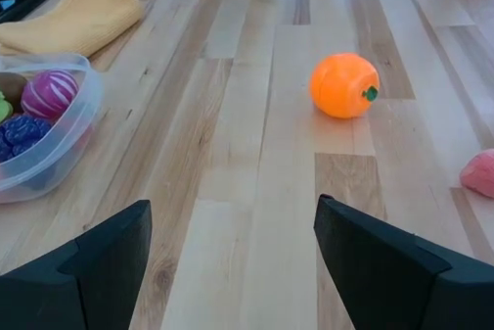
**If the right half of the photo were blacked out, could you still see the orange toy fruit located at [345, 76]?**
No.

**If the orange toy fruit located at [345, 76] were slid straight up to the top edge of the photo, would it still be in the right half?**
Yes.

